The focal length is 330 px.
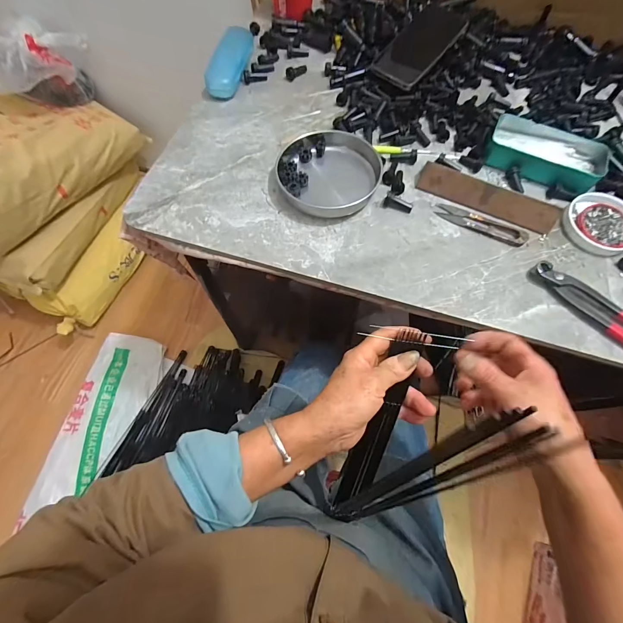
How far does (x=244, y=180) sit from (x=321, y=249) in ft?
0.512

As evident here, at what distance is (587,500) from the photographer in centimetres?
25.2

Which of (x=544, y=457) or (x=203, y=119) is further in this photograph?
(x=203, y=119)

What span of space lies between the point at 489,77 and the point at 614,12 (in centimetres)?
33.3

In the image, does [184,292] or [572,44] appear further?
[184,292]

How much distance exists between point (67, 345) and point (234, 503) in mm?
1303

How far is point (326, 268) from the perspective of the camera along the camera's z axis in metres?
0.411

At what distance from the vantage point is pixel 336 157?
512 millimetres

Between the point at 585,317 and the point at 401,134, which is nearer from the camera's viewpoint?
the point at 585,317

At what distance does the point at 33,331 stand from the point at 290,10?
133.6cm

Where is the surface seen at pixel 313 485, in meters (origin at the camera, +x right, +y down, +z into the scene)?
(0.002, 0.253, 0.477)

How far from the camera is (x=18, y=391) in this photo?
116.9 cm

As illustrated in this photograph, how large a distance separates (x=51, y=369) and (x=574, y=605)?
1.521 meters

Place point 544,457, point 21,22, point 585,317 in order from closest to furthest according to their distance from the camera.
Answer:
point 544,457 → point 585,317 → point 21,22

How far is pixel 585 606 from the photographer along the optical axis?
0.255 meters

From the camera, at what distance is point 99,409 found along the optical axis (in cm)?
108.0

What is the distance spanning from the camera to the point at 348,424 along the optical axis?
28.1 centimetres

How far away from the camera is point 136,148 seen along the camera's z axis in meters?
1.109

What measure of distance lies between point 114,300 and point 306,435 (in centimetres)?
119.3

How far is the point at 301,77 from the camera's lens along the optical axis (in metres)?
0.564

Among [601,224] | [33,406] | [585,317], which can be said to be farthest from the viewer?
[33,406]

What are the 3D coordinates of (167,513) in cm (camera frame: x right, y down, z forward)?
(-11.2, 15.7, 25.4)

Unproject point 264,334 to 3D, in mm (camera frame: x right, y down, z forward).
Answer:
(-159, 76, 1104)
